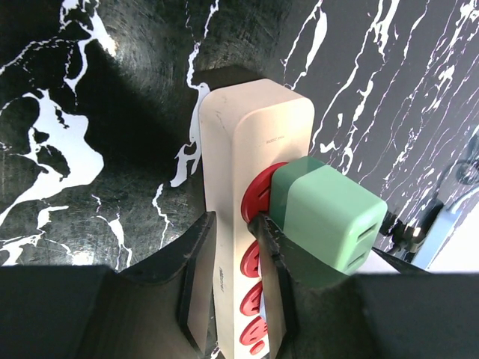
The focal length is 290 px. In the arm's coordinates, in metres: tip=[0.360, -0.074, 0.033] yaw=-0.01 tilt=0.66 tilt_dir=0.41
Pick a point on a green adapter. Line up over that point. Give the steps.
Green adapter: at (325, 212)
Going straight down, the gripper lands at: (236, 220)
Gap right in the image ~ 0.015 m
Gap up in the image ~ 0.026 m
Image right, in the arm's axes = (cos(yaw), sin(yaw)) = (cos(-0.01), sin(-0.01)) = (1.000, -0.010)
Image up, in the arm's axes = (-sin(yaw), cos(yaw)) = (0.010, 1.000)
Move = gap right * image right + gap up * image up = 0.015 * (1.000, -0.010) + 0.026 * (0.010, 1.000) = (0.015, 0.026) m
Goal = tip + move = (0.360, -0.074) + (0.015, 0.026) = (0.375, -0.048) m
Distance to move = sqrt(0.015**2 + 0.026**2) = 0.030 m
Lined up before moving (within 0.02 m)? 0.030 >= 0.02, so no
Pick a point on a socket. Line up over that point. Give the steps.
Socket: at (255, 123)
Going straight down, the gripper lands at: (236, 220)
Gap right in the image ~ 0.005 m
Gap up in the image ~ 0.053 m
Image right, in the arm's axes = (cos(yaw), sin(yaw)) = (cos(-0.01), sin(-0.01)) = (1.000, -0.010)
Image up, in the arm's axes = (-sin(yaw), cos(yaw)) = (0.010, 1.000)
Move = gap right * image right + gap up * image up = 0.005 * (1.000, -0.010) + 0.053 * (0.010, 1.000) = (0.006, 0.053) m
Goal = tip + move = (0.360, -0.074) + (0.006, 0.053) = (0.366, -0.021) m
Distance to move = sqrt(0.006**2 + 0.053**2) = 0.053 m
Lined up before moving (within 0.02 m)? 0.053 >= 0.02, so no
